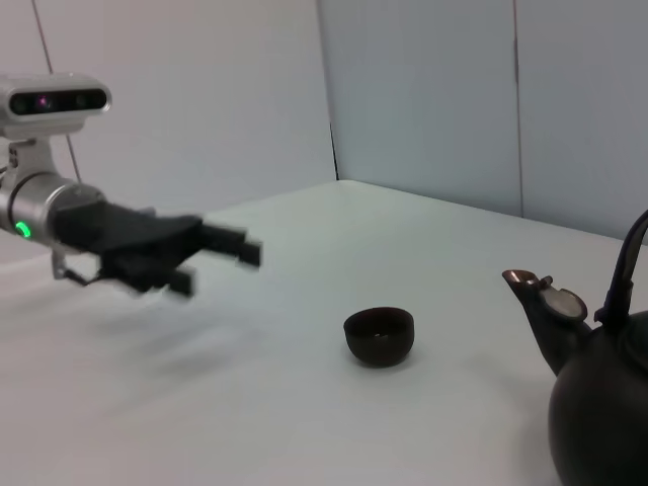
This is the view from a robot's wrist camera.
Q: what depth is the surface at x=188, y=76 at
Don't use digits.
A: eighty-eight centimetres
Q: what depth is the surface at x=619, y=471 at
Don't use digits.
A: twenty-four centimetres
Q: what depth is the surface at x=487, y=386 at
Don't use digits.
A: forty centimetres
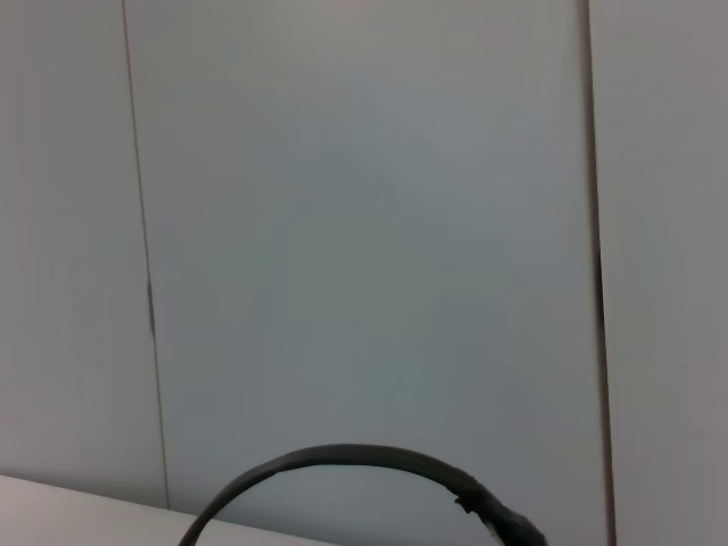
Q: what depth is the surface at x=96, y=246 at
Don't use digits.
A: sixty-four centimetres
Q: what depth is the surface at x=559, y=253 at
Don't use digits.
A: forty-three centimetres
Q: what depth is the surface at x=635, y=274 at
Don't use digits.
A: forty centimetres
